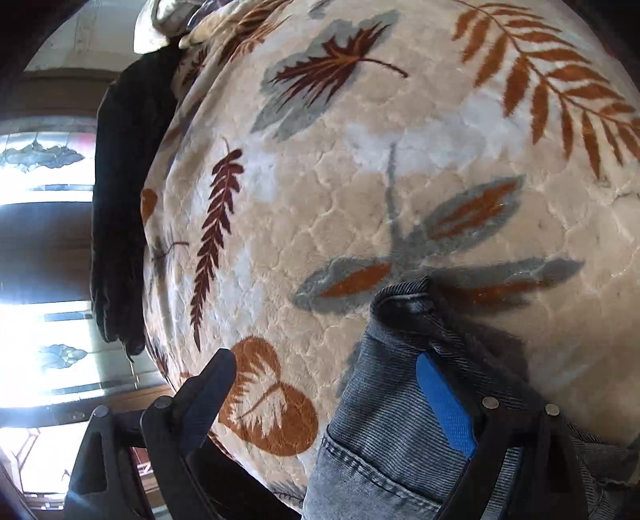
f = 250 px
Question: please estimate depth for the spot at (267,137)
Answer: 17.3 centimetres

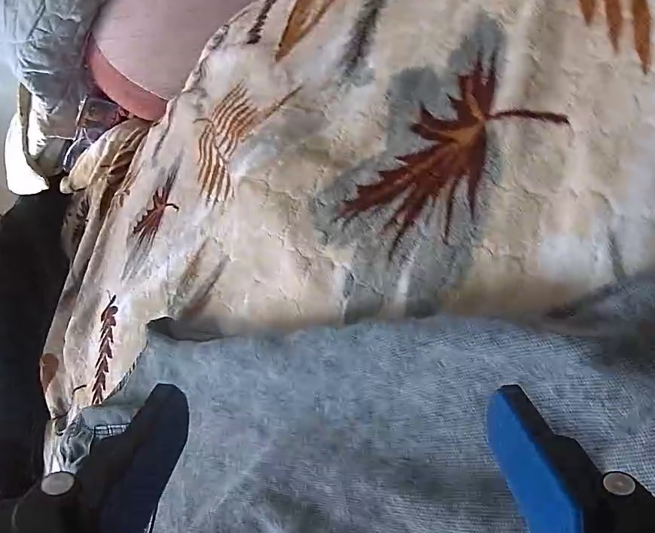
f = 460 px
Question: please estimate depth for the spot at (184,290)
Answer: 38.5 centimetres

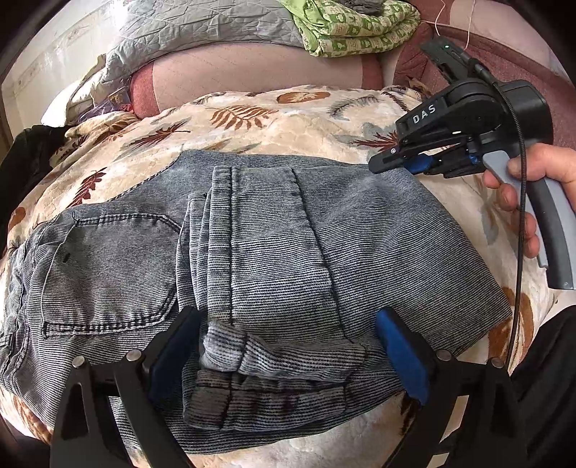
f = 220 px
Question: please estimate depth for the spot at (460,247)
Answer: 12.2 centimetres

